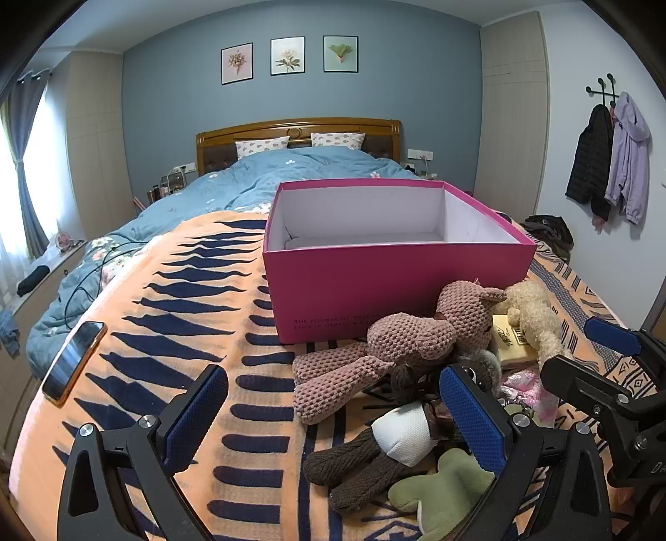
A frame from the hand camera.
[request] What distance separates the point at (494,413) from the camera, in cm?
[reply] about 6.7 centimetres
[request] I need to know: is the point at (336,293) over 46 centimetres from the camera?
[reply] no
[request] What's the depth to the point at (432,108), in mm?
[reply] about 1700 millimetres
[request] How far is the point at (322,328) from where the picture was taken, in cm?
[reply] about 24.5 centimetres
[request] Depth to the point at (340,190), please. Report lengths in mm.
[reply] about 391 millimetres
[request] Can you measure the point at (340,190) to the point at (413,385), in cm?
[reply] about 32.4 centimetres
